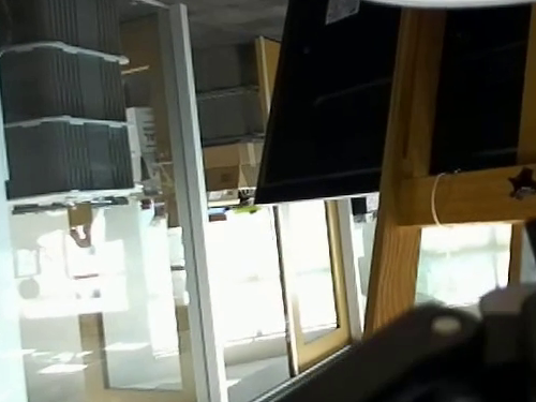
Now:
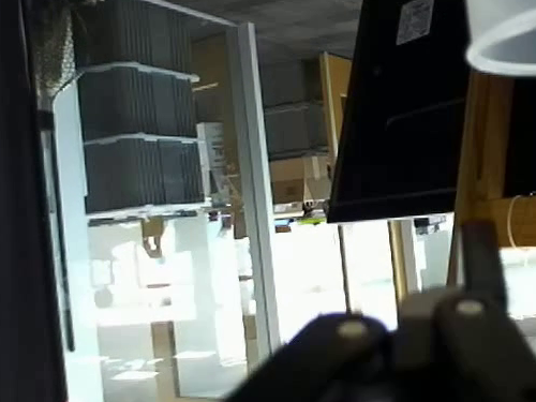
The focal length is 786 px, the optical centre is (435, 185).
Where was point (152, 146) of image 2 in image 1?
[79, 130]
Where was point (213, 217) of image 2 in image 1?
[146, 205]
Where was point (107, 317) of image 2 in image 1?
[32, 309]
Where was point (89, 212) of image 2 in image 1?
[11, 198]
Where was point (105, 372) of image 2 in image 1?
[30, 365]
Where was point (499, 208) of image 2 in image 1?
[423, 186]
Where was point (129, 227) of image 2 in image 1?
[55, 215]
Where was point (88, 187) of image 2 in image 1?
[9, 171]
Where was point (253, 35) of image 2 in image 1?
[185, 18]
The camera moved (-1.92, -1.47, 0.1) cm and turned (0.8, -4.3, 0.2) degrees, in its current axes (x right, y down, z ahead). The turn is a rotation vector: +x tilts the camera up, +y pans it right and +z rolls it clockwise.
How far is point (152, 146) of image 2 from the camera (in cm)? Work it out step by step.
Same point in image 1: (79, 130)
Lens distortion: small
With the camera's turn undone = (79, 130) rotated by (-0.8, 4.3, -0.2) degrees = (148, 144)
Shift in x = 148 - 152 = -4 px, too small to triangulate
Depth by eye: about 377.3 cm
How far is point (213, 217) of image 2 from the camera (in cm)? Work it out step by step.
Same point in image 1: (146, 205)
Lens distortion: small
With the camera's turn undone = (146, 205) rotated by (-0.8, 4.3, -0.2) degrees = (211, 216)
Shift in x = 211 - 213 = -2 px, too small to triangulate
Depth by eye: about 442.7 cm
